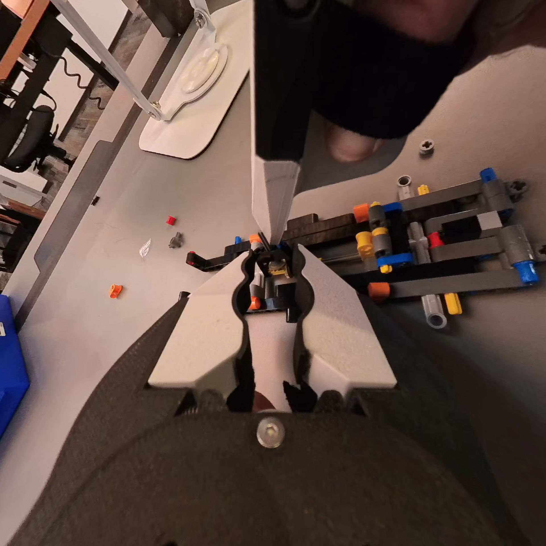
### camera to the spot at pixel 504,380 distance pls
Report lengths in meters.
0.097

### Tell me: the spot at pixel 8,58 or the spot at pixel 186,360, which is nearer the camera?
spot at pixel 186,360

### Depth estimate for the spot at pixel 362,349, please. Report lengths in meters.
0.072

